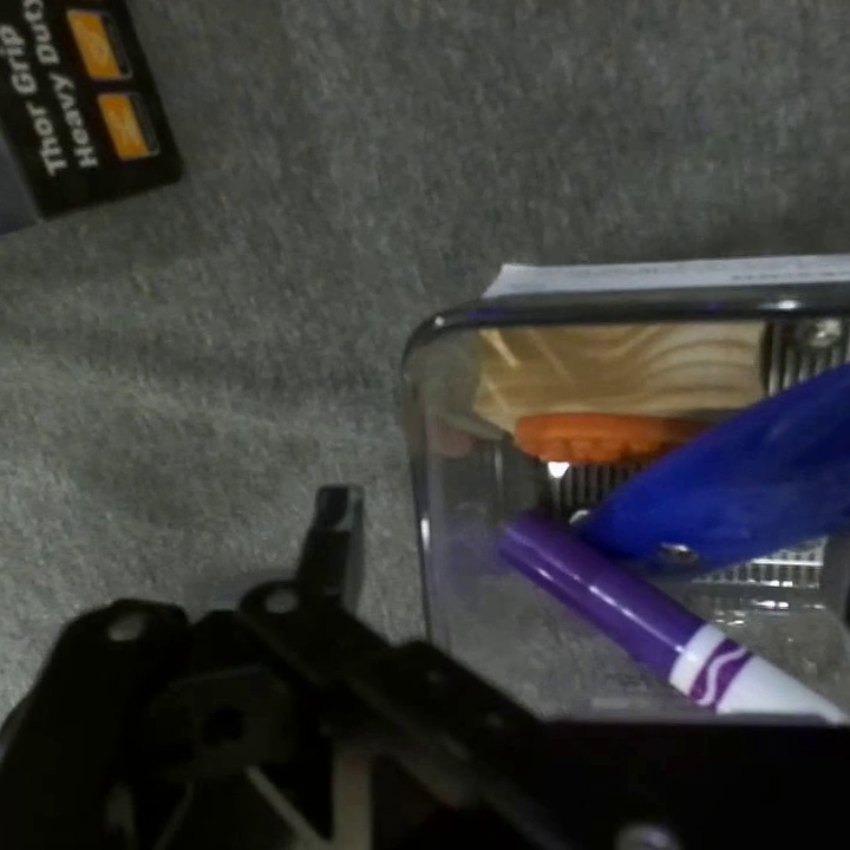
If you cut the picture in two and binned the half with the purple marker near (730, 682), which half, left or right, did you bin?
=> Right.
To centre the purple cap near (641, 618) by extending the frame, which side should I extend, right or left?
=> Right.
